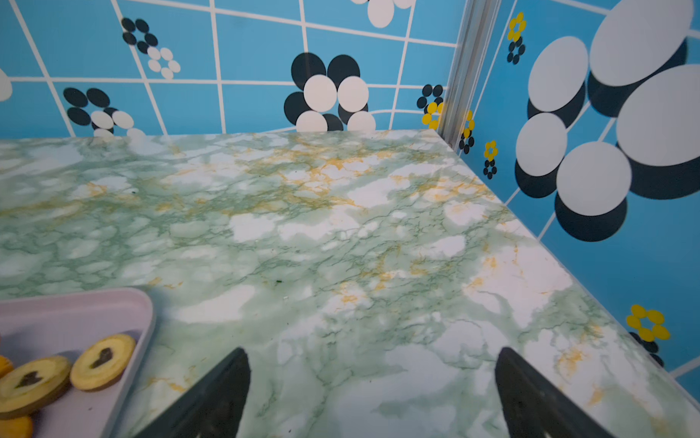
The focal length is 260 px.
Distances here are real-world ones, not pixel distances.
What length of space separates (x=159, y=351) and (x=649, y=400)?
337 millimetres

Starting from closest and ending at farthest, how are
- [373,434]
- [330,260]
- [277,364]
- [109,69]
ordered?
[373,434]
[277,364]
[330,260]
[109,69]

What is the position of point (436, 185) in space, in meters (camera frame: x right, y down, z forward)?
(0.121, -0.043, 0.347)

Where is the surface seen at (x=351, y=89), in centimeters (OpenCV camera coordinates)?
(0.5, -21.5, 45.2)

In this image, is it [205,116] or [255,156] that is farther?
[205,116]

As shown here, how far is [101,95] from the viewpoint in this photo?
0.392m

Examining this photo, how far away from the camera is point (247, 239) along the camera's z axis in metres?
0.261

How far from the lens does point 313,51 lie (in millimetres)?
410

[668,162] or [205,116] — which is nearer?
[668,162]

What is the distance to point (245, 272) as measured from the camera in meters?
0.231

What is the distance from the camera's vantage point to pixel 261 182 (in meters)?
0.332

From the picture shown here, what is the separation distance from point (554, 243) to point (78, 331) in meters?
0.475

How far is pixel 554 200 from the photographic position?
0.317 meters

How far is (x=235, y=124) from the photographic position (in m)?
0.446

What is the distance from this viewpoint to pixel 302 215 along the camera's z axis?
290 mm

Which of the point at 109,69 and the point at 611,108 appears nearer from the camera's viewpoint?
the point at 611,108

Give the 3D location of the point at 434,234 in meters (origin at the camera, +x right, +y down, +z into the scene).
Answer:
(0.094, 0.016, 0.276)

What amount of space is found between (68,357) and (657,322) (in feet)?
1.560

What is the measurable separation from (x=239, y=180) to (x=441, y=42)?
0.397 meters

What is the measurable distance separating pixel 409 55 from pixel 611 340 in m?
0.445

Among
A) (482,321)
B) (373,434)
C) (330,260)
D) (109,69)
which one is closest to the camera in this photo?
(373,434)

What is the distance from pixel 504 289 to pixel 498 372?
0.553 ft

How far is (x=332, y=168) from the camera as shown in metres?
0.367
